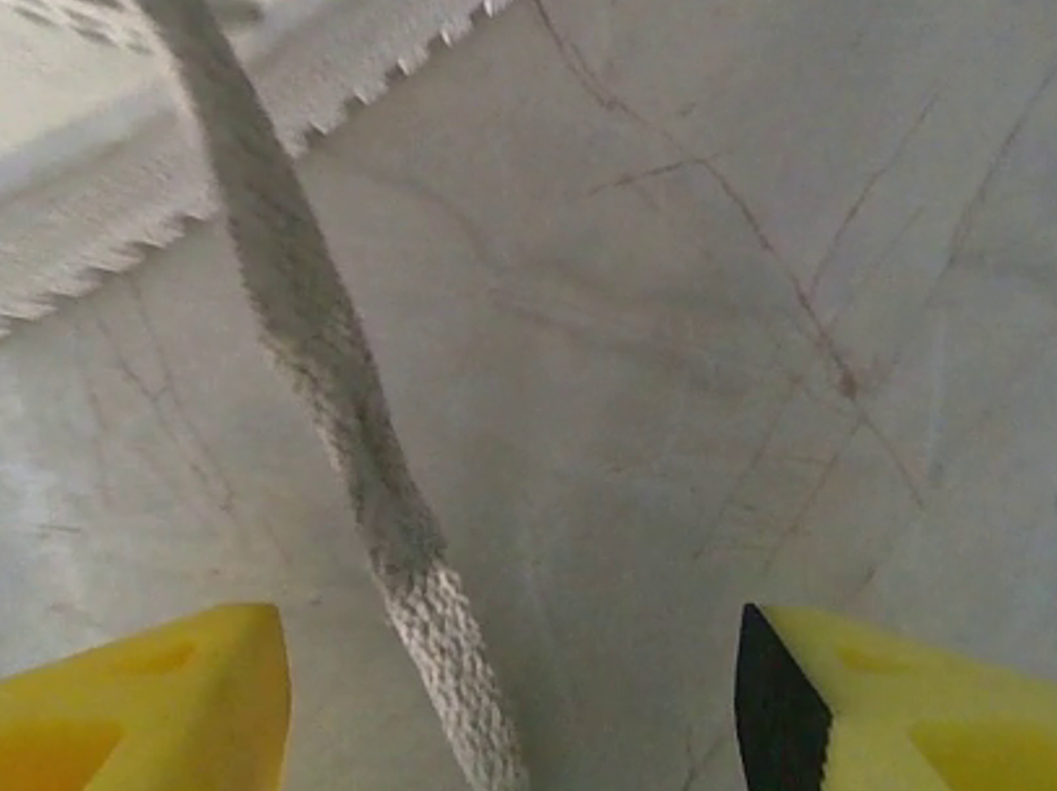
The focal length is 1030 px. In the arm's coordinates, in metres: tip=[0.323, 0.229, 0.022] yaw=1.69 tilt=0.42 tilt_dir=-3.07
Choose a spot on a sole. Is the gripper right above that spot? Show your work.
Sole: at (16, 209)
Spot straight below the gripper: (512, 622)
Gap right in the picture ≈ -0.048 m
Gap up in the picture ≈ 0.041 m
Picture right, in the arm's axes = (cos(yaw), sin(yaw)) = (cos(1.69), sin(1.69)) = (-0.119, 0.993)
Picture up, in the arm's axes = (-sin(yaw), cos(yaw)) = (-0.993, -0.119)
Move = gap right × picture right + gap up × picture up = -0.048 × (-0.119, 0.993) + 0.041 × (-0.993, -0.119) = (-0.035, -0.053) m
Goal = tip + move = (0.323, 0.229) + (-0.035, -0.053) = (0.288, 0.176) m
Distance to move = √((-0.035)² + (-0.053)²) = 0.064 m
Lined up (within 0.02 m)? 0.064 ≥ 0.02, so no
